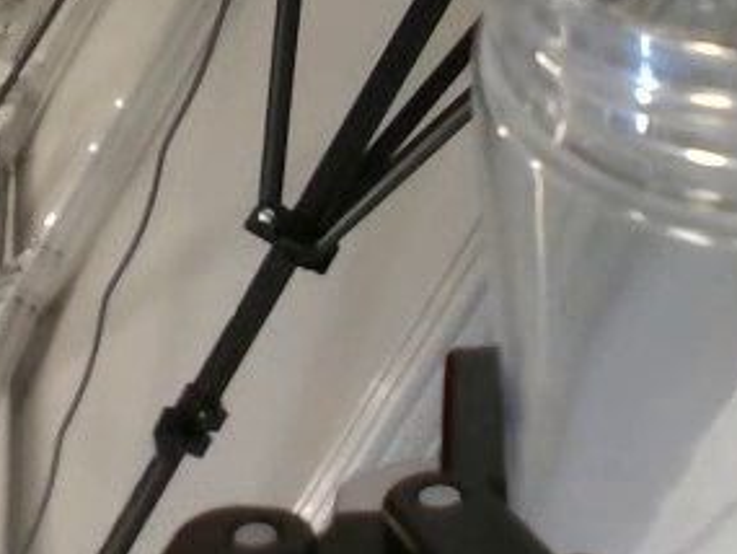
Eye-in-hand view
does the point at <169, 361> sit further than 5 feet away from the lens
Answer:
yes
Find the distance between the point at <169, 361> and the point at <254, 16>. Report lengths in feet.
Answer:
2.4 feet
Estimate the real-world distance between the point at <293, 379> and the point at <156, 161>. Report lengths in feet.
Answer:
3.8 feet
